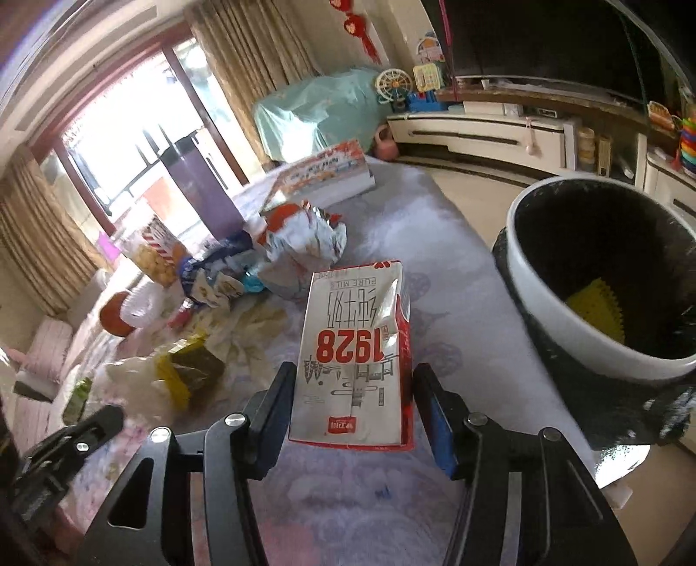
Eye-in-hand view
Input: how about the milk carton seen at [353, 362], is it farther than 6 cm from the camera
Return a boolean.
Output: true
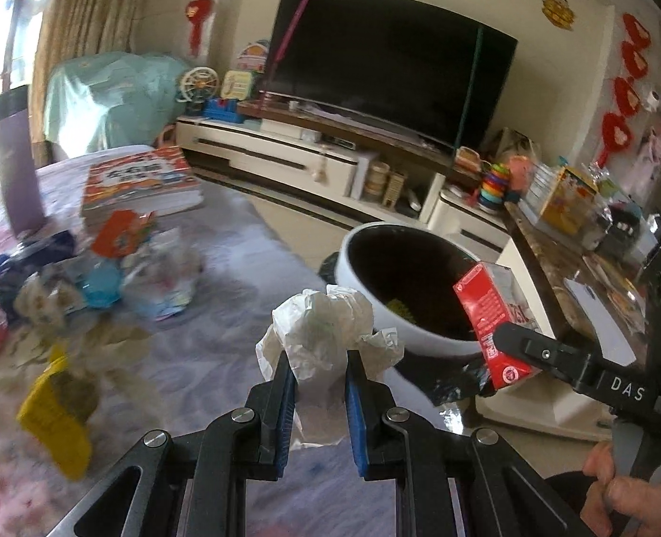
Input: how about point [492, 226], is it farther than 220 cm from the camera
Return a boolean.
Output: false
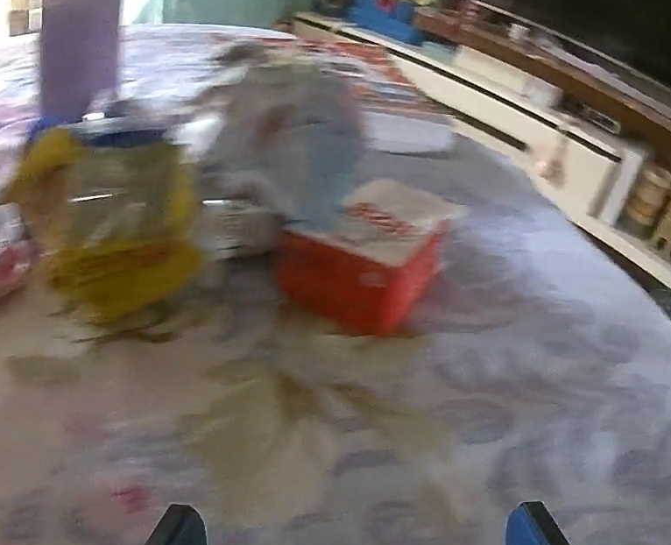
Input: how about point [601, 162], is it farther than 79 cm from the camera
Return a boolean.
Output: true
